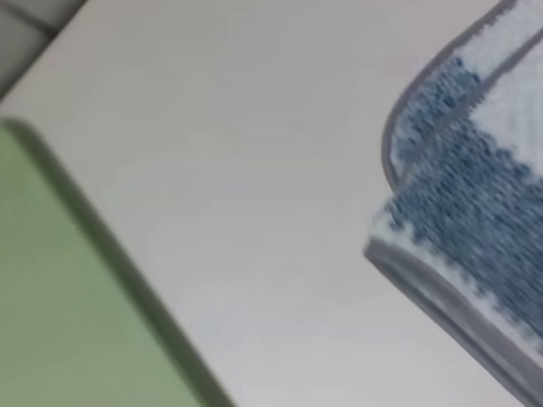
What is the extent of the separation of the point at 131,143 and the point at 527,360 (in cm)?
22.7

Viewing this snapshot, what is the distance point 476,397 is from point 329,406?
0.206 ft

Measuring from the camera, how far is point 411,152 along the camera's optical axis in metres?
0.348

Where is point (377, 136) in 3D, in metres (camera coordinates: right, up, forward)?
(0.047, 0.030, 0.359)

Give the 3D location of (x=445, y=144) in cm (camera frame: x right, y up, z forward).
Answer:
(7.3, 2.5, 33.8)

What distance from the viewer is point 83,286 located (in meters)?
0.422

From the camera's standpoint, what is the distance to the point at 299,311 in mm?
363

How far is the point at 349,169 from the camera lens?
1.192ft

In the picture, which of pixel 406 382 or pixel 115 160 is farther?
pixel 115 160

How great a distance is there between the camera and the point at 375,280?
1.143 feet

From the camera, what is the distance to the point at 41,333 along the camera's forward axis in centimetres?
42.8

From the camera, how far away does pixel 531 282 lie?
12.33 inches

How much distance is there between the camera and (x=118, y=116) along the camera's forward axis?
434mm

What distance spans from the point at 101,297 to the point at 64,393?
5.2 cm

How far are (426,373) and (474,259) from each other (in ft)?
0.167

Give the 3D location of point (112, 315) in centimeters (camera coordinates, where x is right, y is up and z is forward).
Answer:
(-8.1, -5.7, 41.0)

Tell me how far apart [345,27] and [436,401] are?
172 millimetres

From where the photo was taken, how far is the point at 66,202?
44.1 centimetres

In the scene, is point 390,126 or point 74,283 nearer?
point 390,126

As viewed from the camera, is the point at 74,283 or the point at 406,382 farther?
the point at 74,283

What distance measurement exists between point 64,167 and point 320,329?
18.1 centimetres
